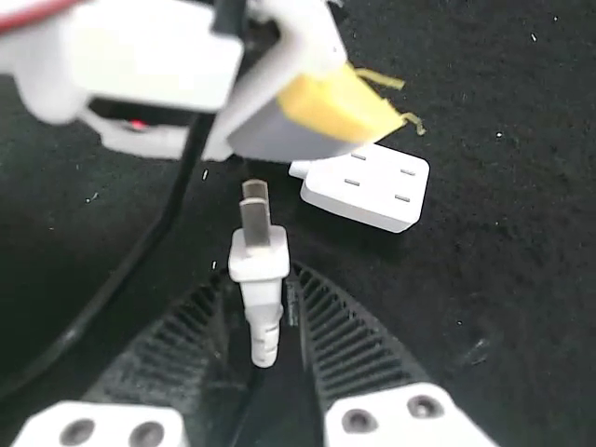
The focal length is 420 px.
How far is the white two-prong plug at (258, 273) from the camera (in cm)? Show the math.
Actual size ≈ 1.6 cm
Edge pixels: (229, 273), (289, 273)
Size in the image = 289 - 229 = 60 px
Distance from the camera = focal length × actual size / size in the image = 420 × 1.6 / 60 = 11.2 cm
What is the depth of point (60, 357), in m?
0.156
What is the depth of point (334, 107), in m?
0.088
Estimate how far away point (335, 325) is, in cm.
10.1
